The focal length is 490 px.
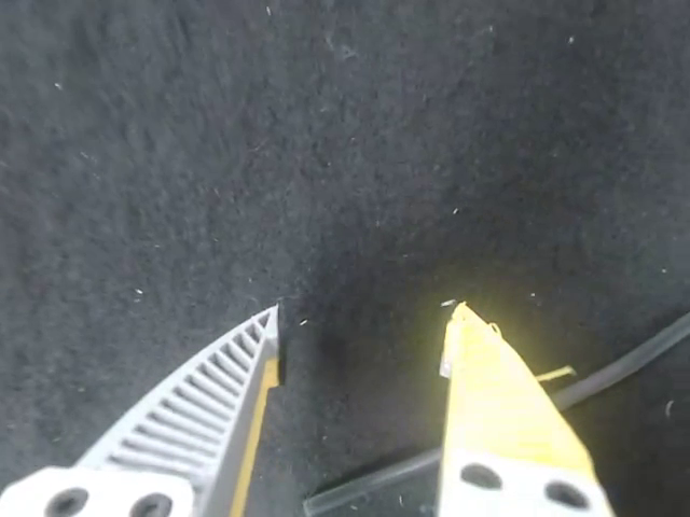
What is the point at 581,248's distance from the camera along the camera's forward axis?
5.27 inches

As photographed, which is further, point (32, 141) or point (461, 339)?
point (32, 141)

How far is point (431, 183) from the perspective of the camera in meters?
0.134

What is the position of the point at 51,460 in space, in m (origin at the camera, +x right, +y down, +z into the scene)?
(-0.078, 0.058, 0.136)

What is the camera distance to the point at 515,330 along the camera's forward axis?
0.441 feet

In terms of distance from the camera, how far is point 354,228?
5.29 inches

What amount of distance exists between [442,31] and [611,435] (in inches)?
4.70

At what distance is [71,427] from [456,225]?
120mm

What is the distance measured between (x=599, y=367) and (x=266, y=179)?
0.343ft

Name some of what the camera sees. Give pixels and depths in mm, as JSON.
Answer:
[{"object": "black table", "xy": [216, 129], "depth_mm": 134}]

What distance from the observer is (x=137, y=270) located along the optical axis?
135 millimetres

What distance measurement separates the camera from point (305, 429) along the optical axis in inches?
5.34

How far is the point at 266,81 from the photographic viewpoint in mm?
134

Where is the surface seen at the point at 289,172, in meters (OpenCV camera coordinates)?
(-0.012, -0.021, 0.134)

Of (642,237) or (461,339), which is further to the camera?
(642,237)

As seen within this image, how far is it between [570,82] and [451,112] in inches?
1.30

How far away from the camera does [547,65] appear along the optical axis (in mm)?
133
